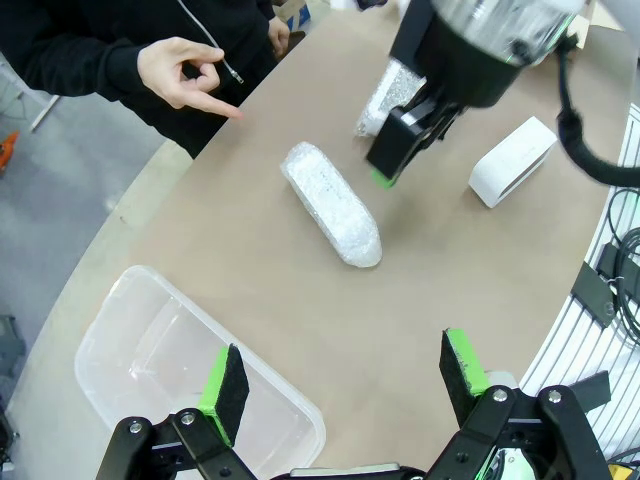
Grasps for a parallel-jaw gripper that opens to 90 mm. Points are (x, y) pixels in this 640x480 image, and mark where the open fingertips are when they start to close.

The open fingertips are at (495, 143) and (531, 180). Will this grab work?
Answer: Yes

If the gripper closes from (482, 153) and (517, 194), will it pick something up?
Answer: Yes

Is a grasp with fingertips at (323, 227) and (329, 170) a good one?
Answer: No

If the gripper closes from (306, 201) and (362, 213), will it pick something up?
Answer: No

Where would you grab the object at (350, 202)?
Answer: [[307, 221], [356, 188]]

